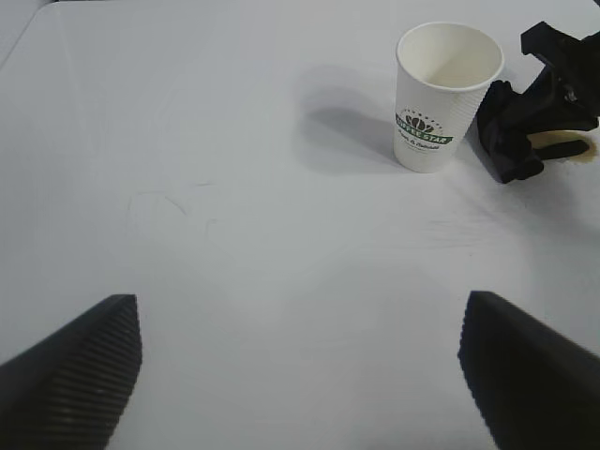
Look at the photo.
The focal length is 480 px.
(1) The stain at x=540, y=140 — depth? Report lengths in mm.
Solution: 489 mm
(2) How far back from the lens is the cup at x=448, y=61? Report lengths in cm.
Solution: 45.1 cm
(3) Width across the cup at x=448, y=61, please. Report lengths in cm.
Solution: 7.3 cm
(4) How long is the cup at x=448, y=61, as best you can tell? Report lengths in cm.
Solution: 13.0 cm
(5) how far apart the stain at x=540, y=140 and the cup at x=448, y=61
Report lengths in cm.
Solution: 12.9 cm
